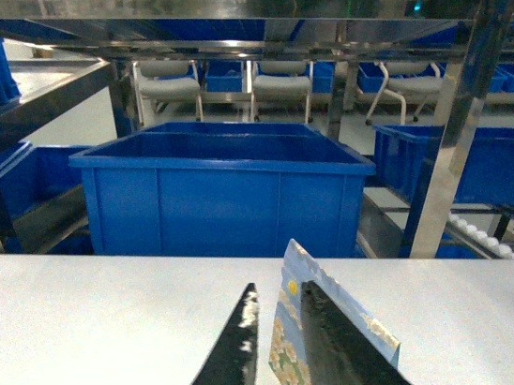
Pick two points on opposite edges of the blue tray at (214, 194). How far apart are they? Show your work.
True span ≈ 43.9 cm
Edge pixels: (86, 192), (361, 198)
Span in pixels = √((361 − 86)² + (198 − 192)²) = 275 px
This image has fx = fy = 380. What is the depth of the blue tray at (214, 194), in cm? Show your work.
Depth = focal length × true span / span in pixels = 380 × 43.9 / 275 = 60.7 cm
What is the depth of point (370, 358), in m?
0.071
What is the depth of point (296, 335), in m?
0.328
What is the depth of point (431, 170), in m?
0.490
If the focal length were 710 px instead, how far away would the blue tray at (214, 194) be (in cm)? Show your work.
Depth = focal length × true span / span in pixels = 710 × 43.9 / 275 = 113.3 cm
